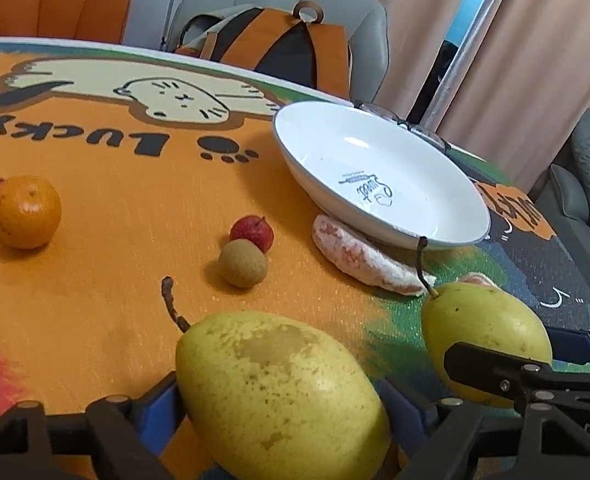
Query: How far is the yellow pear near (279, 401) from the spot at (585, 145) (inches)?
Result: 90.4 inches
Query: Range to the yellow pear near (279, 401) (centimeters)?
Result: 10.7 centimeters
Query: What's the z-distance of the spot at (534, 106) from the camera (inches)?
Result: 63.7 inches
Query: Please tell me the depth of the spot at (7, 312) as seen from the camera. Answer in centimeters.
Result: 16.6 centimeters
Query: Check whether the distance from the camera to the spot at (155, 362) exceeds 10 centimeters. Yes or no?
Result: yes
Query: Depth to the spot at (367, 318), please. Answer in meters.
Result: 0.248 meters
